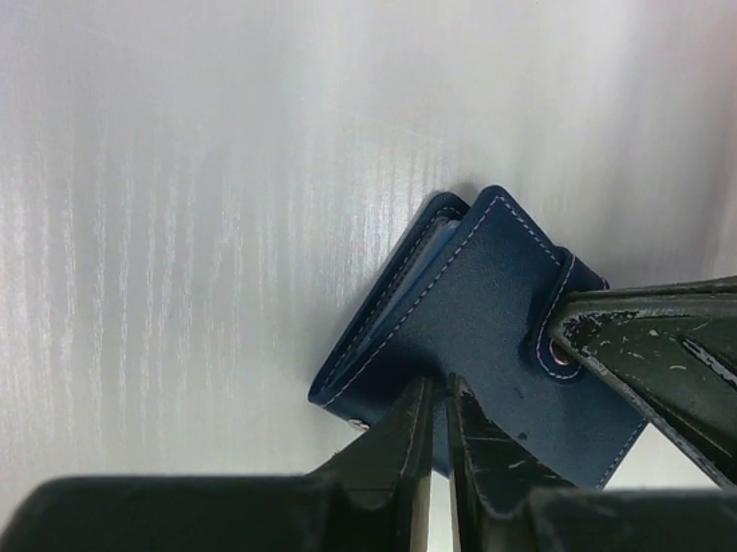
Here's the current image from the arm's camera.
lateral delta fingertips to the card holder near [462, 300]
(in metres)
Answer:
0.007 m to the right
How much more forward travel do the fingers need to be level with the card holder near [462, 300] (metres)?
Answer:
0.020 m
